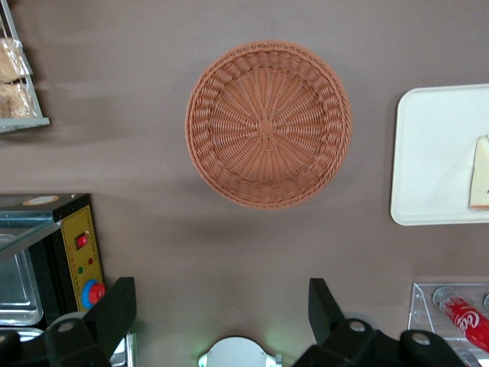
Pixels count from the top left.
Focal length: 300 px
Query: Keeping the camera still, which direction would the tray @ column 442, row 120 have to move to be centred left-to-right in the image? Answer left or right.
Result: Left.
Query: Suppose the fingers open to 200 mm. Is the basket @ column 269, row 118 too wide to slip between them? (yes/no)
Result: Yes.
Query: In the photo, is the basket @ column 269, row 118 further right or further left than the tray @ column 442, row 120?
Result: Left.
